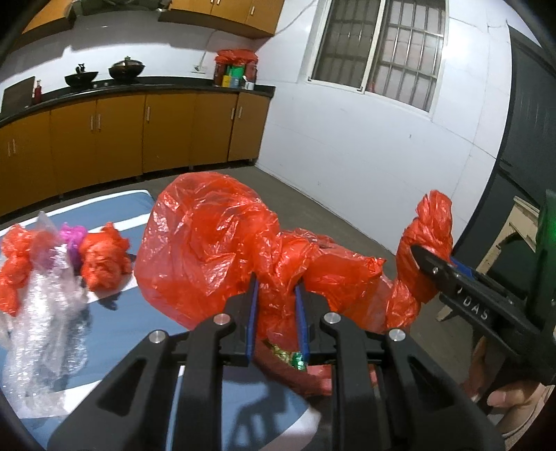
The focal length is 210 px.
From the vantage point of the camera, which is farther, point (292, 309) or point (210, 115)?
point (210, 115)

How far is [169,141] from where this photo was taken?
140.8 centimetres

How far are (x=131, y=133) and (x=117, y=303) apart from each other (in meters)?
1.493

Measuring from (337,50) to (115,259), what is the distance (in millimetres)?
2137

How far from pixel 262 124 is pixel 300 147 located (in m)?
0.499

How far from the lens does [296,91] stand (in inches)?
62.25

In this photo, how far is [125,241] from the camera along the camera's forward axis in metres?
0.237

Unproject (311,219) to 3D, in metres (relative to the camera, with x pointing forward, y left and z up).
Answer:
(1.497, -0.240, 0.050)

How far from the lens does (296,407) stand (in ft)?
0.494

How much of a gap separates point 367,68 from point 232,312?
1.778 metres

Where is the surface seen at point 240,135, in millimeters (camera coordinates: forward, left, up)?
(1830, 341, 844)

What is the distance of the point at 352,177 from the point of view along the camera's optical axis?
146.6cm

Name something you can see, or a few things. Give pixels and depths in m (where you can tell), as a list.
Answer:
- barred window [379, 49]
- kitchen cabinets [118, 135]: 1.091 m

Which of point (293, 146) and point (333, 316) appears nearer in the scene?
point (333, 316)

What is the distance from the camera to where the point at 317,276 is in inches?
4.40

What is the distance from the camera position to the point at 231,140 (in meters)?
1.803

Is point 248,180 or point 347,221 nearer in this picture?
point 347,221

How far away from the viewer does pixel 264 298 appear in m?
0.103
